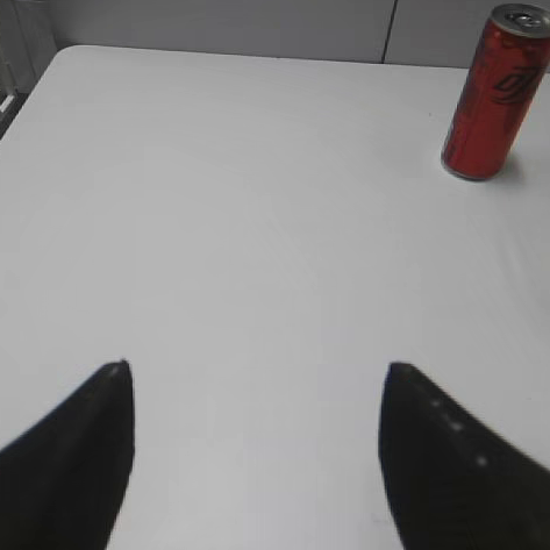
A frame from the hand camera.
Is the red drink can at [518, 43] further left than the gripper is? Answer yes or no.
No.
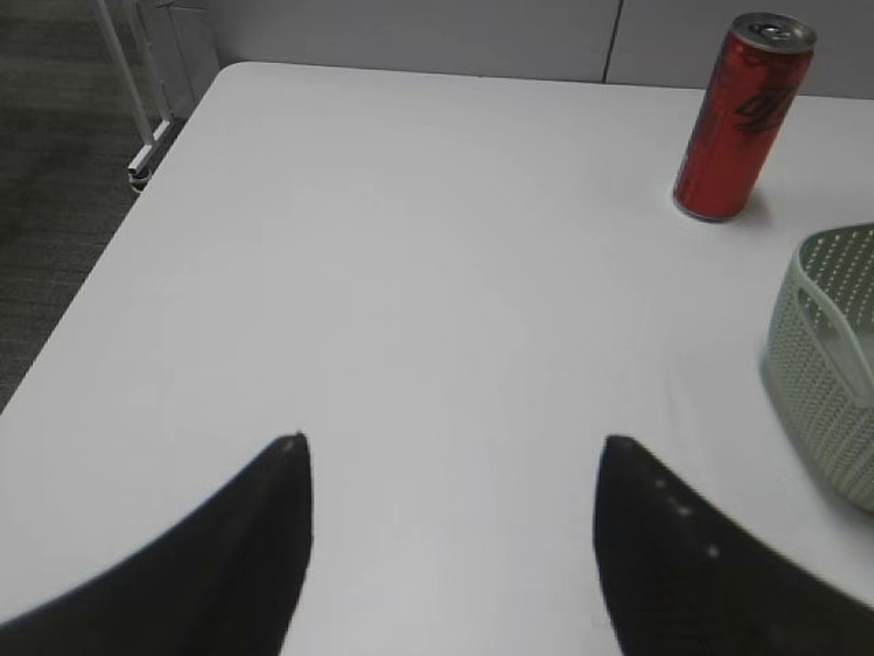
Is the red drink can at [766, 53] further left than the gripper is? Answer yes or no.
No.
